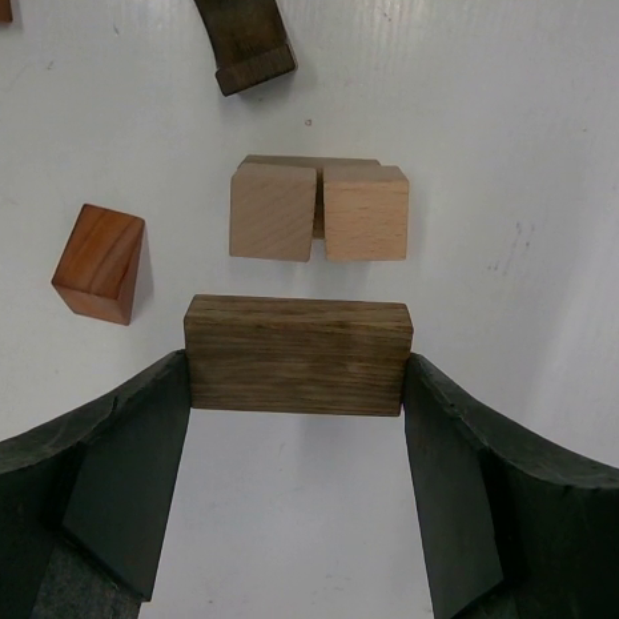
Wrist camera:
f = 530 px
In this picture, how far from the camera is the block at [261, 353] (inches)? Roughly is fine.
About 5 in from the camera.
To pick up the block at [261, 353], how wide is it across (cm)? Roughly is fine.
I'd put it at 3 cm.
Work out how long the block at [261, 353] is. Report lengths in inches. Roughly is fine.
Approximately 2 in.
